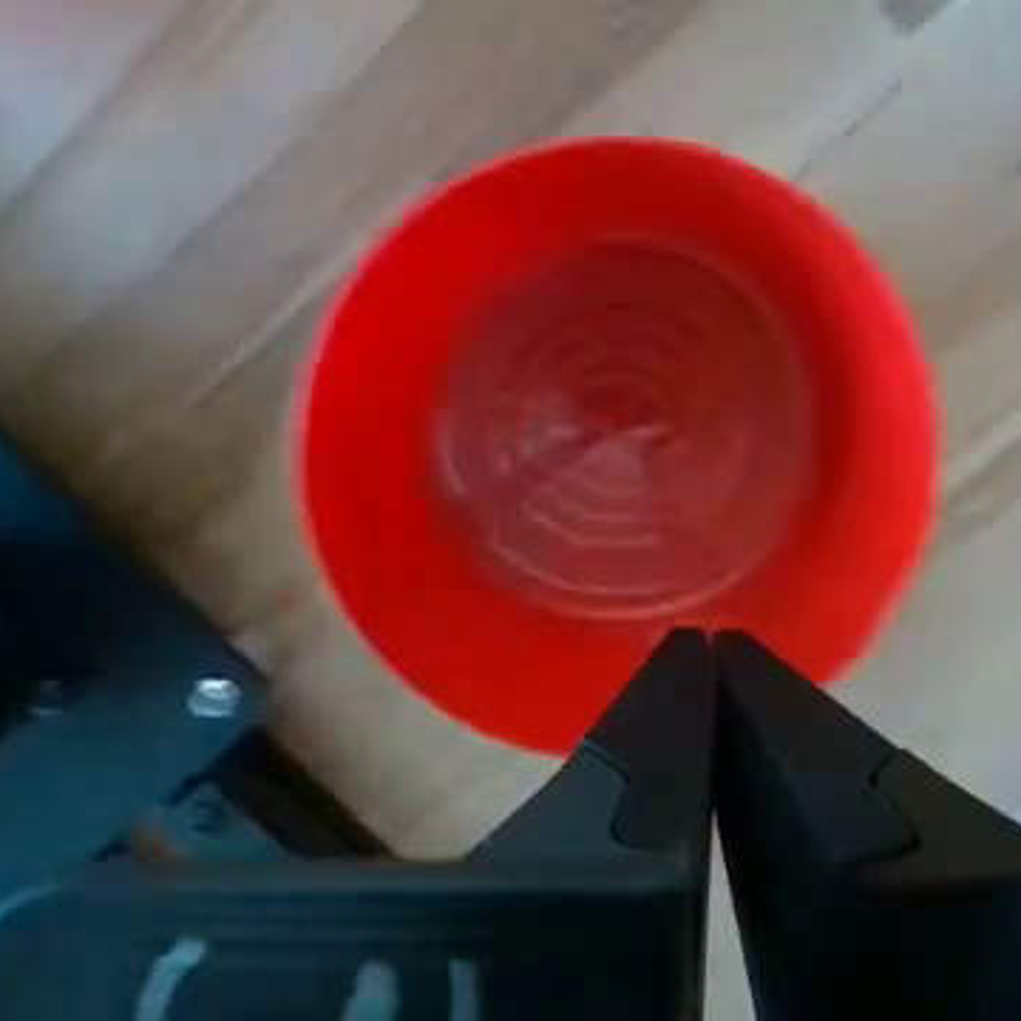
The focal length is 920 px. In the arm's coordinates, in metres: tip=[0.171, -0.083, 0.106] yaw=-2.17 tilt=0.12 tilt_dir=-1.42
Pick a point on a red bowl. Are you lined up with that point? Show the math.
Red bowl: at (616, 426)
Going straight down, the gripper lands at: (640, 476)
Gap right in the image ≈ -0.005 m
Gap up in the image ≈ 0.011 m
Image right, in the arm's axes = (cos(yaw), sin(yaw)) = (cos(-2.17), sin(-2.17)) = (-0.564, -0.826)
Image up, in the arm's axes = (-sin(yaw), cos(yaw)) = (0.826, -0.564)
Move = gap right · image right + gap up · image up = -0.005 · (-0.564, -0.826) + 0.011 · (0.826, -0.564) = (0.012, -0.002) m
Target = tip + move = (0.171, -0.083) + (0.012, -0.002) = (0.183, -0.085) m
Length of the move = √(0.012² + (-0.002)²) = 0.012 m
Lined up (within 0.02 m)? 0.012 < 0.02, so yes
